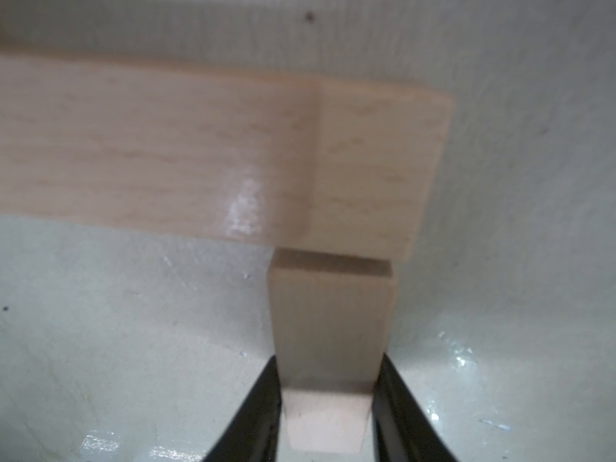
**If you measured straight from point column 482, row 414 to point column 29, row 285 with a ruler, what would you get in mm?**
177 mm

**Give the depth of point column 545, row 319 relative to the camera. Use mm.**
73 mm

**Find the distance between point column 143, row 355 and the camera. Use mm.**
112 mm

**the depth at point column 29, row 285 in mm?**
97 mm

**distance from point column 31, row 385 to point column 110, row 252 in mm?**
117 mm

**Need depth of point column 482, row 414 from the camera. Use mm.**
104 mm

